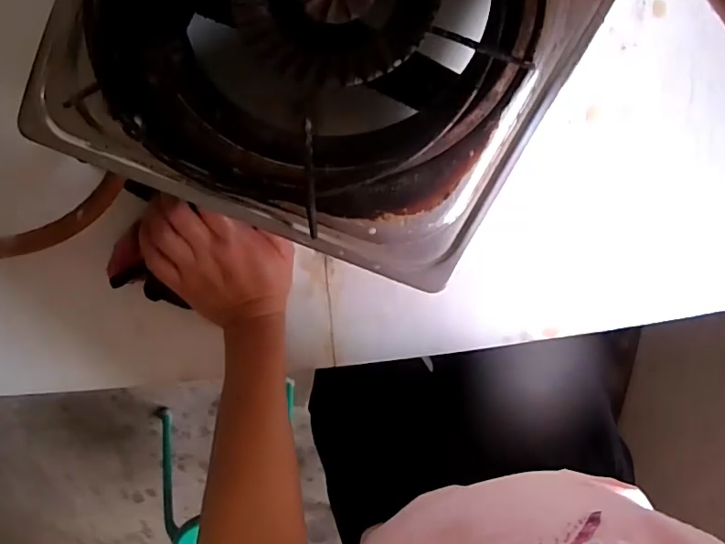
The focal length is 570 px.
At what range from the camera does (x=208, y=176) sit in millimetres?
301

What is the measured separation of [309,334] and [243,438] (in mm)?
154

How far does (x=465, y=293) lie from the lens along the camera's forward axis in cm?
49.8

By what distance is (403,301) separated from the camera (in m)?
0.492

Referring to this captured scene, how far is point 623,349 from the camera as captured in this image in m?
1.495

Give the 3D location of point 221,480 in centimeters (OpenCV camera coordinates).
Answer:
(-9.2, 13.2, 33.8)

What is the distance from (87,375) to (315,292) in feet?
0.777

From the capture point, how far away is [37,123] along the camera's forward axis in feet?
0.900

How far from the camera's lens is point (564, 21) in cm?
29.3

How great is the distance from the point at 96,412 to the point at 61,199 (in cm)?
127.9

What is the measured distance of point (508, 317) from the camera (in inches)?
20.51

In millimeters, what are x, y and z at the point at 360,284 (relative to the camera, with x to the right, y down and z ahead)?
(-1, 10, 476)

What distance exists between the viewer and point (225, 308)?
429 mm

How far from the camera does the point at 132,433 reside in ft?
4.966

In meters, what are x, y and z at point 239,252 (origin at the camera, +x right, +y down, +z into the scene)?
(-0.089, -0.014, 0.402)
